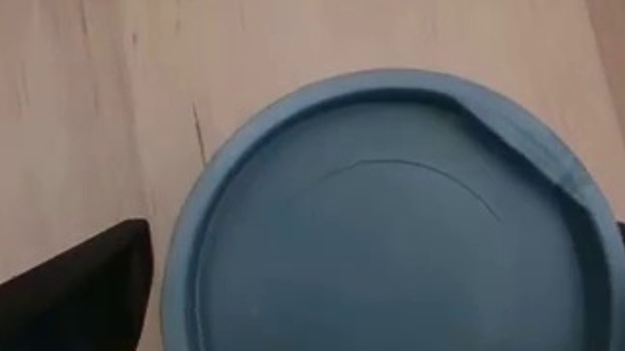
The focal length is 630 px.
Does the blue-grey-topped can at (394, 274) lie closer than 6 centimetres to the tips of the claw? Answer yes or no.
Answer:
Yes.
